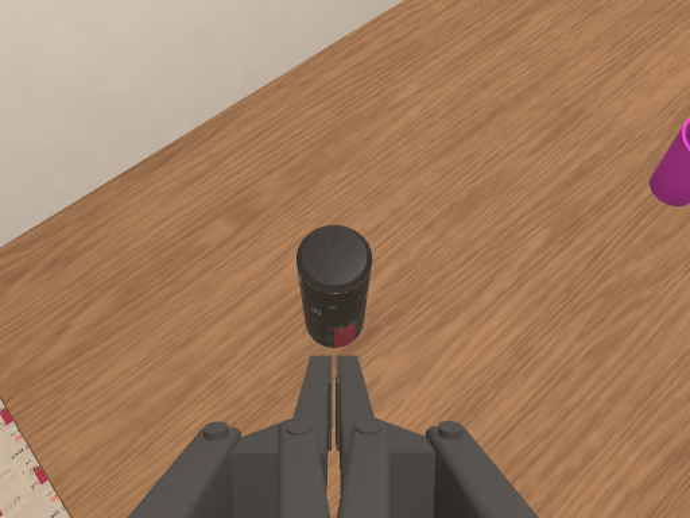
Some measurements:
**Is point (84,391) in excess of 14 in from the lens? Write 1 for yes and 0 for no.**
1

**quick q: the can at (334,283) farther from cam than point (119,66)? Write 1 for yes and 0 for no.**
0

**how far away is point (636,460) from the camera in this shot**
17.5 in.

